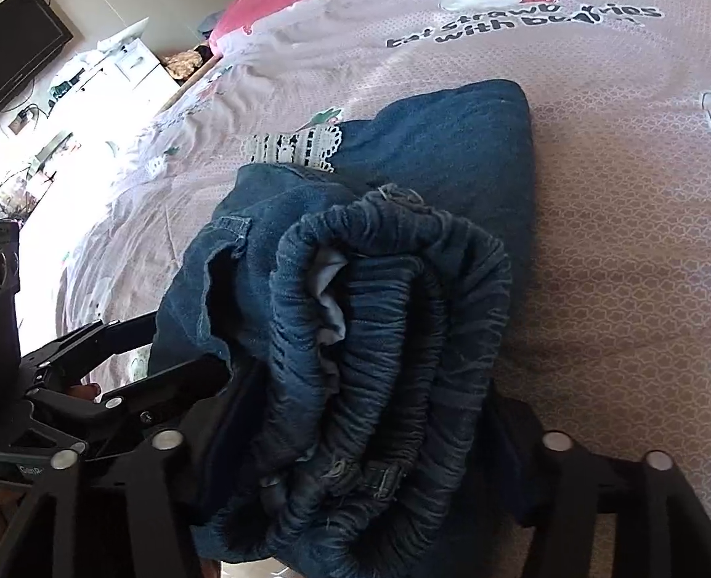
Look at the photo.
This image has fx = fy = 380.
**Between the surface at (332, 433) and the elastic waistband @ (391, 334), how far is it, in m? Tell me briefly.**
Estimated: 0.030 m.

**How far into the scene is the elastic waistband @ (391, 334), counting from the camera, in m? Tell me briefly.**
I'd say 0.085 m.

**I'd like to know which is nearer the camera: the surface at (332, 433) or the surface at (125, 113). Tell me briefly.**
Should be the surface at (332, 433).

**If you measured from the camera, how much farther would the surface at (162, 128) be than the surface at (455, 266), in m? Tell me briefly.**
That's about 0.549 m.

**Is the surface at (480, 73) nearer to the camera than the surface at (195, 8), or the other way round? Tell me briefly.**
That's the surface at (480, 73).

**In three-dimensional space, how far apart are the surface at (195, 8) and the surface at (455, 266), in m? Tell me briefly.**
I get 2.844 m.

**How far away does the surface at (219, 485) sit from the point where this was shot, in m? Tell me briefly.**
Maybe 0.071 m.

